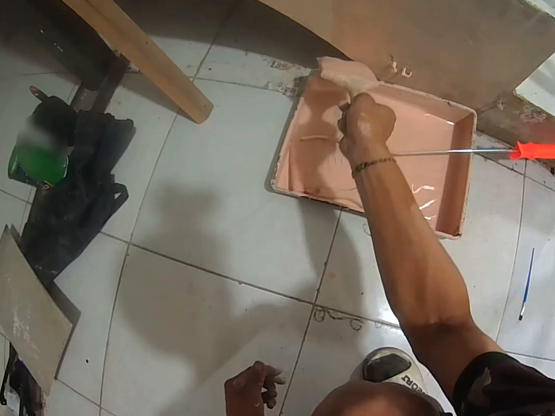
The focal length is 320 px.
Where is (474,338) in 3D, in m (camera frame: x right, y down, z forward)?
(0.174, 0.112, 0.224)

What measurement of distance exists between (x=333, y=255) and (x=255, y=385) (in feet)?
0.943

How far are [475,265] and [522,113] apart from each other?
1.075 feet

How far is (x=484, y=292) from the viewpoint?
535 millimetres

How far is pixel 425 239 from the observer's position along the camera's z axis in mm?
304

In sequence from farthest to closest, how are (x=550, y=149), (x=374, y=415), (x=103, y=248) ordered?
(x=103, y=248)
(x=550, y=149)
(x=374, y=415)

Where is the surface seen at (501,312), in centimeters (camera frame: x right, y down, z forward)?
(46.9, 21.0, 52.0)

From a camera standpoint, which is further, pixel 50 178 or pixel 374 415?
pixel 50 178

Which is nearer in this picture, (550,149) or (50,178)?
(550,149)

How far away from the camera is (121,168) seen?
2.193 feet

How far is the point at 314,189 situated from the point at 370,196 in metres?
0.237

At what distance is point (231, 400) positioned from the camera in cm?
37.7

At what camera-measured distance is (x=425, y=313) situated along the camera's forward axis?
289mm

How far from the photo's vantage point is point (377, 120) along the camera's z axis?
14.08 inches

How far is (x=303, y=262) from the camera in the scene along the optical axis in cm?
58.3

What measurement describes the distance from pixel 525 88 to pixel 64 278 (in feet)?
3.500

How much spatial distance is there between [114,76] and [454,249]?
0.894 metres

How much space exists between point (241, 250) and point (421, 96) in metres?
0.473

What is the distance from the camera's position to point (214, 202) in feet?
2.068

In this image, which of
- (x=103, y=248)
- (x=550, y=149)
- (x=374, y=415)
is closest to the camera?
(x=374, y=415)

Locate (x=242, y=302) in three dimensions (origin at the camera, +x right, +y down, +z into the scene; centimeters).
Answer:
(-6.6, 17.5, 57.4)

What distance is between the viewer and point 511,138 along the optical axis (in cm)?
57.1

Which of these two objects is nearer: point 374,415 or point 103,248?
point 374,415
